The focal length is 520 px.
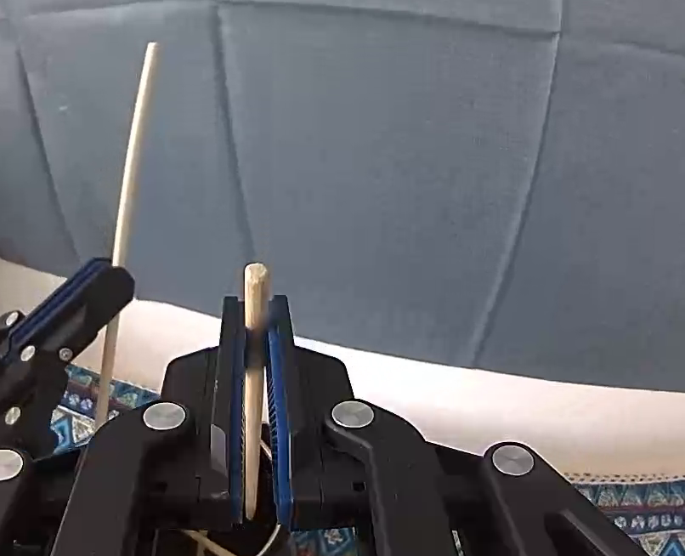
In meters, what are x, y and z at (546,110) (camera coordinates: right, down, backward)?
(0.127, -0.095, -0.288)

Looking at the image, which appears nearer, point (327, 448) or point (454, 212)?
point (327, 448)

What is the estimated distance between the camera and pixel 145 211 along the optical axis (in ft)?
1.389

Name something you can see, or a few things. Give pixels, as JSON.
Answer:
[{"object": "wooden chopstick", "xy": [252, 290]}]

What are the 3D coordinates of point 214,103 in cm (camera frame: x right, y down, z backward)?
(-8.6, -11.8, -33.2)

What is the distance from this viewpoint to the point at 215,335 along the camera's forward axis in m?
0.506

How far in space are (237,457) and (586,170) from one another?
12.00 inches

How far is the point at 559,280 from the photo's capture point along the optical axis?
374 mm

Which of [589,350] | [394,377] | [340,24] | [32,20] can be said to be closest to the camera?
[340,24]

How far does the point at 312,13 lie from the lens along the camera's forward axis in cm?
27.6

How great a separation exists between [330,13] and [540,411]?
15.05 inches

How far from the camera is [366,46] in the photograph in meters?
0.285

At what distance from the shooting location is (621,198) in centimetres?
31.6

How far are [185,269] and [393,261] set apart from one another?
19.4 cm

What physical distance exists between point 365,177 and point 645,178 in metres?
0.195

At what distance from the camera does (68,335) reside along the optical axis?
16.8cm

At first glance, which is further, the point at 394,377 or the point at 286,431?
the point at 394,377

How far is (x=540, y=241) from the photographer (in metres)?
0.354
